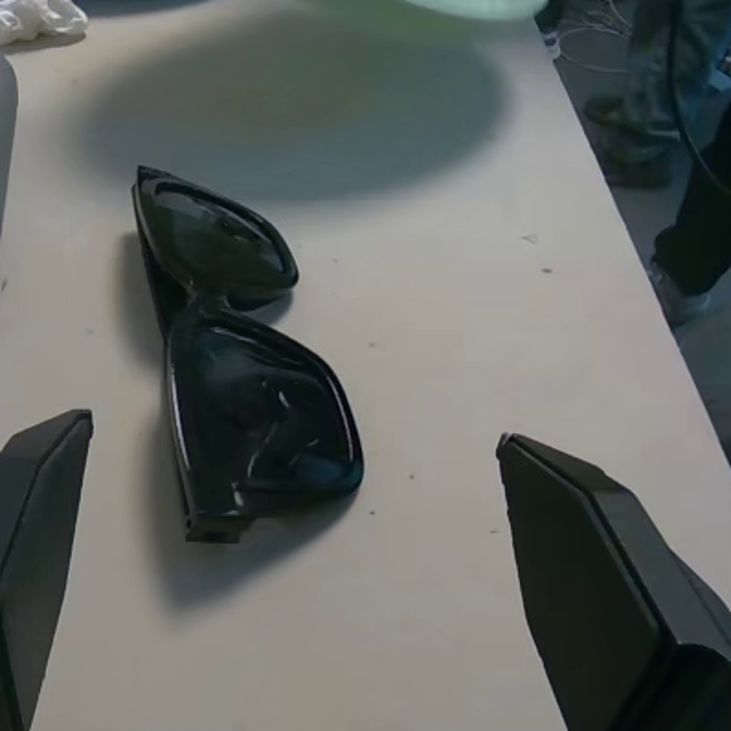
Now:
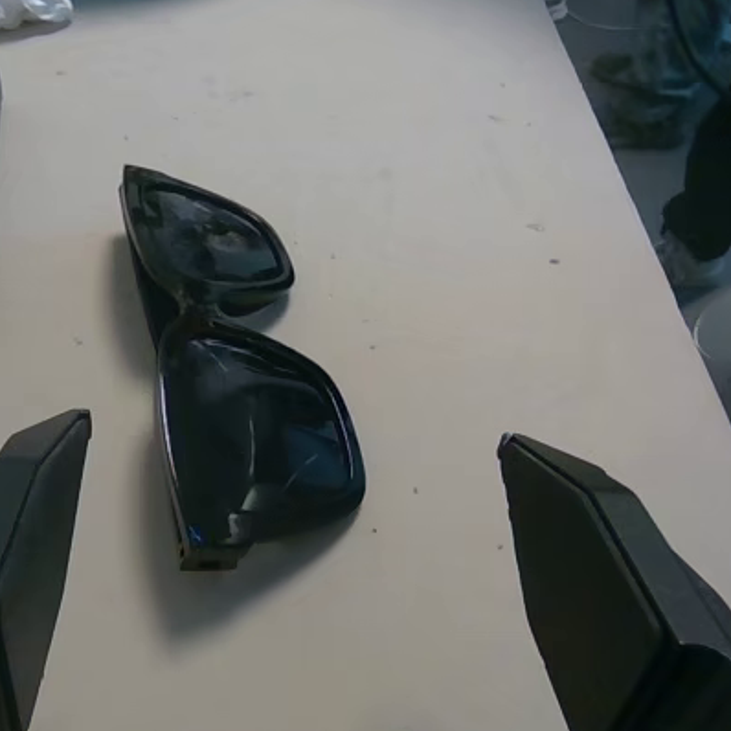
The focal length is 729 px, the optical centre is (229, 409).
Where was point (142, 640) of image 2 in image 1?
[147, 609]
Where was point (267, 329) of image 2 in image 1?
[272, 322]
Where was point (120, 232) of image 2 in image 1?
[131, 230]
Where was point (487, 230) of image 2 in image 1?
[483, 240]
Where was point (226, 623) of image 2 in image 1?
[228, 595]
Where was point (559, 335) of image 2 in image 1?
[550, 338]
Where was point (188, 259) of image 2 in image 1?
[197, 255]
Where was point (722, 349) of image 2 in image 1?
[706, 370]
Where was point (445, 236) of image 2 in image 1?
[443, 244]
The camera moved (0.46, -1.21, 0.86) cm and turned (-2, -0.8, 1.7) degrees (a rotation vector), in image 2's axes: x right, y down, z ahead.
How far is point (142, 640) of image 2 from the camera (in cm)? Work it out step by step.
In image 1: (147, 609)
Lens distortion: small
Without the rotation = (147, 609) rotated by (2, 0.8, -1.7) degrees = (164, 584)
Shift in y = 584 - 640 = -56 px
Pixels from centre = 584 - 409 = 175 px
Depth = (focal length · move down - pixels from centre · move ahead) / shift = (729 · (-1.21) - 175 · 0.86) / (-56) = (-882.09 - 150.5) / (-56) = -1032.59 / (-56) = 18.4 cm
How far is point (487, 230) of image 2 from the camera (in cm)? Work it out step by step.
In image 1: (483, 240)
Lens distortion: small
Without the rotation = (483, 240) rotated by (2, 0.8, -1.7) degrees = (491, 204)
Shift in y = 204 - 230 = -26 px
Pixels from centre = 204 - 409 = -205 px
Depth = (focal length · move down - pixels from centre · move ahead) / shift = (729 · (-1.21) - (-205) · 0.86) / (-26) = (-882.09 - (-176.3)) / (-26) = -705.79 / (-26) = 27.1 cm
